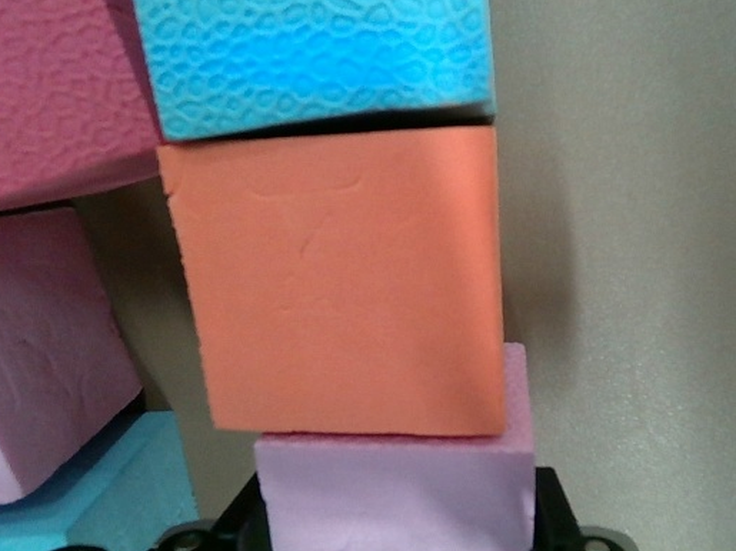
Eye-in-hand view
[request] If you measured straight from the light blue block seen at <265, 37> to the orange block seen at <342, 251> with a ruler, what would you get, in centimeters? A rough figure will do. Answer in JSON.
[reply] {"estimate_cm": 4}
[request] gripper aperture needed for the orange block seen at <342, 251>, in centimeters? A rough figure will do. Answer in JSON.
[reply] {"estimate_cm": 6}
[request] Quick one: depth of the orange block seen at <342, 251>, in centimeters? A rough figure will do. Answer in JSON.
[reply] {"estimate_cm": 10}
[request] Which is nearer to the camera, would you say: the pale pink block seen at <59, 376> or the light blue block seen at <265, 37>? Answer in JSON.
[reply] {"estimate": "light blue block"}
